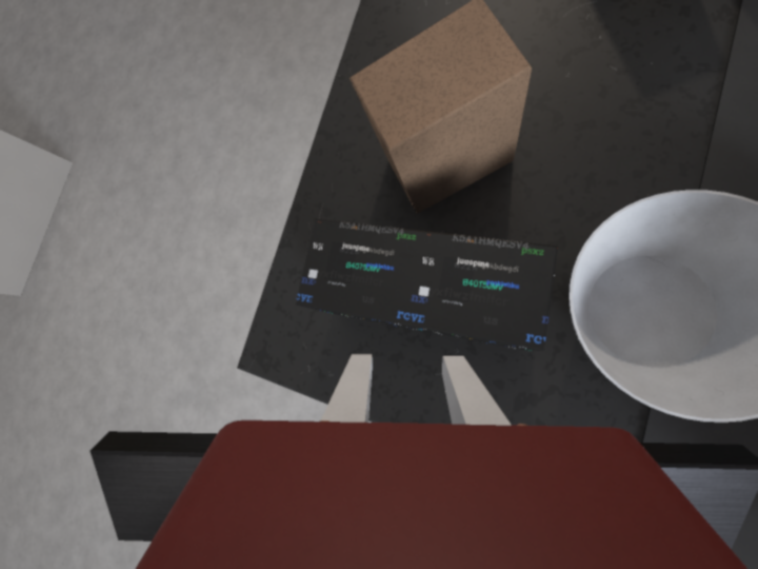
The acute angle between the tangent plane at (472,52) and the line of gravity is 90 deg.
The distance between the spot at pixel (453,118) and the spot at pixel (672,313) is 14.2 centimeters.
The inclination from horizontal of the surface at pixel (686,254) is 61 deg.
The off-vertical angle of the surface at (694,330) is 90 deg.
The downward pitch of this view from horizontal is 73 deg.
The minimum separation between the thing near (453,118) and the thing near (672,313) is 6.2 centimeters.
